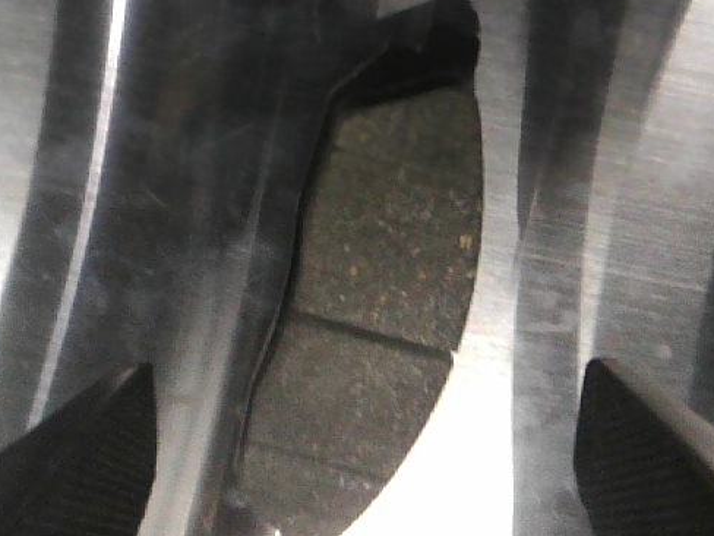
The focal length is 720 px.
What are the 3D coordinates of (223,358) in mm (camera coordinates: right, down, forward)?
(-32, 21, 175)

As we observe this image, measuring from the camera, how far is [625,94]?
0.489 ft

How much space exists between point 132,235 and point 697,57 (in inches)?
4.95

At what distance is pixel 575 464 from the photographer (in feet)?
0.39

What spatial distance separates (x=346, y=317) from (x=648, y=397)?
0.208ft

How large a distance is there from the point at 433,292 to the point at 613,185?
0.157ft

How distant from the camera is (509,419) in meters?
0.18

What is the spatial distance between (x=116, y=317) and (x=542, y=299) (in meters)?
0.10

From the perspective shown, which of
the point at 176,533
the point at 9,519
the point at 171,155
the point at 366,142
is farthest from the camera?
the point at 176,533

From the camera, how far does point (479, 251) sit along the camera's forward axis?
0.469 ft

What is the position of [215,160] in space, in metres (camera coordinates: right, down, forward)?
(-0.031, -0.023, 0.157)

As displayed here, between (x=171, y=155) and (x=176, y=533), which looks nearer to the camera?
(x=171, y=155)

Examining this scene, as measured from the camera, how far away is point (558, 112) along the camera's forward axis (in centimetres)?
15.0

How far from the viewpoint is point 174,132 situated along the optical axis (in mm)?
154

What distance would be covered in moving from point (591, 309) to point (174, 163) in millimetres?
100

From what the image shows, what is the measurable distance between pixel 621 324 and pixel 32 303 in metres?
0.14

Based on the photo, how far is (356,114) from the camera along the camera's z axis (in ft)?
0.43

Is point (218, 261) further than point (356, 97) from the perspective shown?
Yes

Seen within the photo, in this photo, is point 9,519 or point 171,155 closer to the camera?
point 9,519

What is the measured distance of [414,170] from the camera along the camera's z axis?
0.14m

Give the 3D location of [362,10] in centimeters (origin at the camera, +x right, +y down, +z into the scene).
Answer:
(0.1, -5.2, 14.4)

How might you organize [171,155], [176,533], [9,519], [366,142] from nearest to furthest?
[9,519], [366,142], [171,155], [176,533]

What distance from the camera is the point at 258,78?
0.15 m
